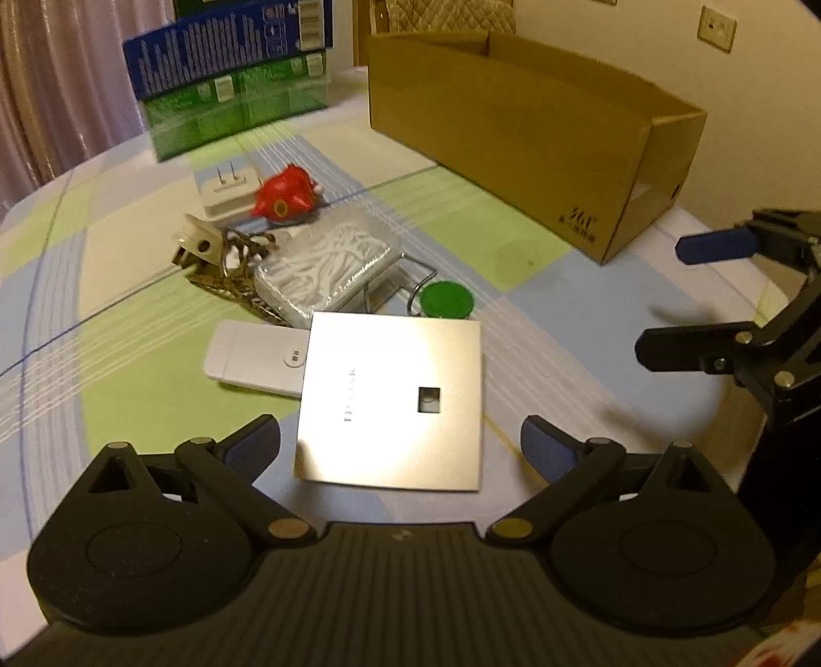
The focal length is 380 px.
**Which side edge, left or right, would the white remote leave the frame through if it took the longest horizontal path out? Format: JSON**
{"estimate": "right"}

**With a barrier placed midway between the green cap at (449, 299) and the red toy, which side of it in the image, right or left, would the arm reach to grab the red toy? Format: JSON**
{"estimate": "left"}

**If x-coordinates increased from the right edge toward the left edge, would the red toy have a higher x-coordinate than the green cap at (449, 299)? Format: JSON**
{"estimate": "yes"}

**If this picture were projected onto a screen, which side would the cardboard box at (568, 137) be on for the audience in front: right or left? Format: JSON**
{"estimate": "right"}

